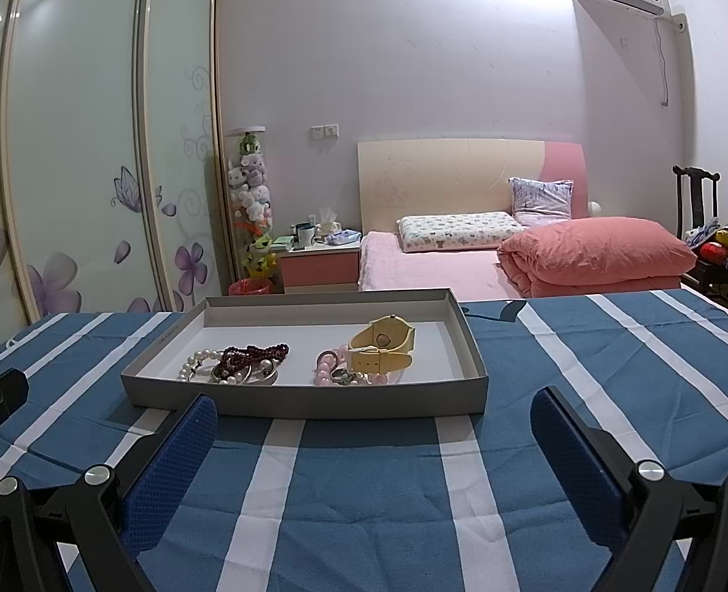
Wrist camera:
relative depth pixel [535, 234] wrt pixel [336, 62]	-0.7 meters
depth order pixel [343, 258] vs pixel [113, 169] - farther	pixel [343, 258]
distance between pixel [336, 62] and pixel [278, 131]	0.6 meters
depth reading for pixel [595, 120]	2.0 meters
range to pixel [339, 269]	2.1 meters
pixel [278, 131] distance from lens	2.1 meters
